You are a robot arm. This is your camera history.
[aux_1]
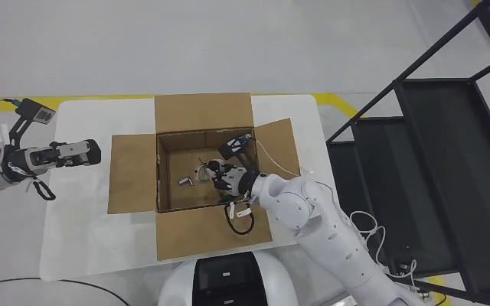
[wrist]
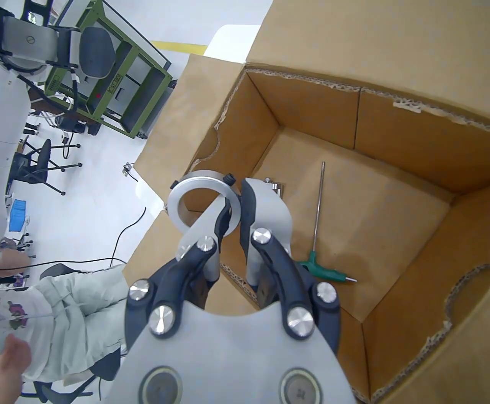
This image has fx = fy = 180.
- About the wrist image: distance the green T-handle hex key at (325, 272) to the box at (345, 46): 285mm
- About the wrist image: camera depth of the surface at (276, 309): 62mm
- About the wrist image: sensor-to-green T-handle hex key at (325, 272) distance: 274mm
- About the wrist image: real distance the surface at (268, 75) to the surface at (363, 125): 131mm
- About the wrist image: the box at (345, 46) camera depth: 164mm
